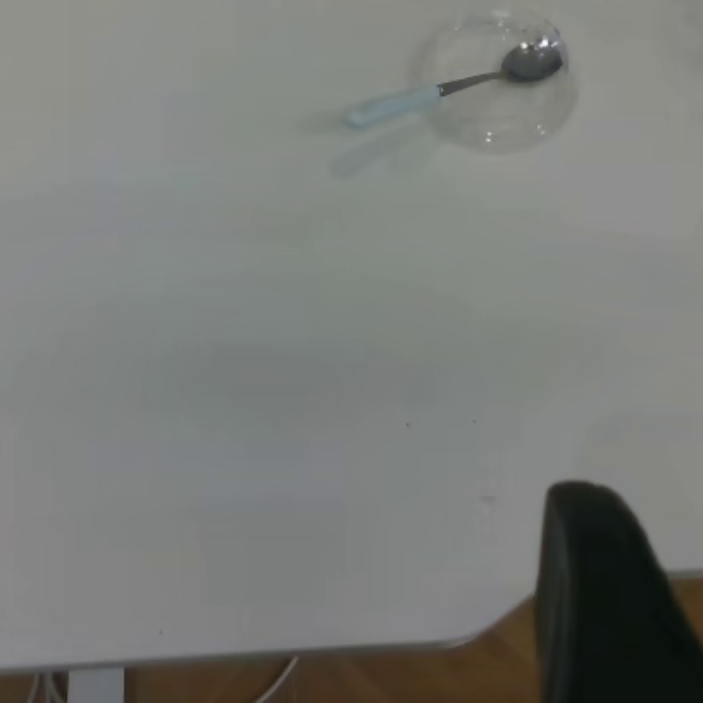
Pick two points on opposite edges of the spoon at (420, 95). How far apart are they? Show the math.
True size ≈ 12.1 cm
Edges: (346, 119), (560, 53)
Size in the image = √((560 − 346)² + (119 − 53)²) = 224 px
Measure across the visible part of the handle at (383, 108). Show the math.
True size ≈ 5.2 cm
Edges: (347, 121), (440, 90)
Size in the image = √((440 − 347)² + (121 − 90)²) = 98 px
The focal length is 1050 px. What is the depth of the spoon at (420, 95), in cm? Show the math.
Depth = focal length × true size / size in the image = 1050 × 12.1 / 224 = 56.7 cm
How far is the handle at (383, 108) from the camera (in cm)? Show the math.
Depth = focal length × true size / size in the image = 1050 × 5.2 / 98 = 55.7 cm
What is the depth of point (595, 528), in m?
0.110
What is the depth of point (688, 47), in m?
0.575
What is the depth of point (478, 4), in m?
0.585
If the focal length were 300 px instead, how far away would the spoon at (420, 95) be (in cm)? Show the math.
Depth = focal length × true size / size in the image = 300 × 12.1 / 224 = 16.2 cm
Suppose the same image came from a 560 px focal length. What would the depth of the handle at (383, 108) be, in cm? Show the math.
Depth = focal length × true size / size in the image = 560 × 5.2 / 98 = 29.7 cm
